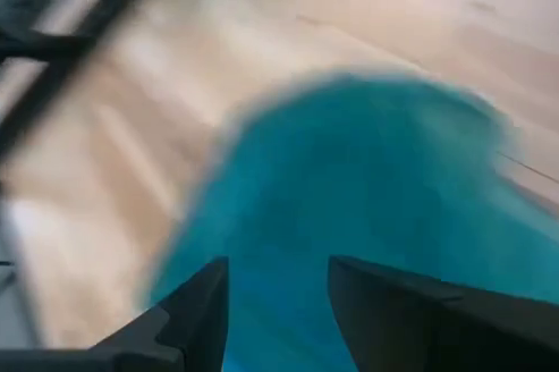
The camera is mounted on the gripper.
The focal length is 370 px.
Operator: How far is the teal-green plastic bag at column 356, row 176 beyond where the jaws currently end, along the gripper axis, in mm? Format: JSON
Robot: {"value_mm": 158}
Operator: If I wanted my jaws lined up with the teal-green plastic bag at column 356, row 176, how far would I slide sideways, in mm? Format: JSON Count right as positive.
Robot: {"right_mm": 70}
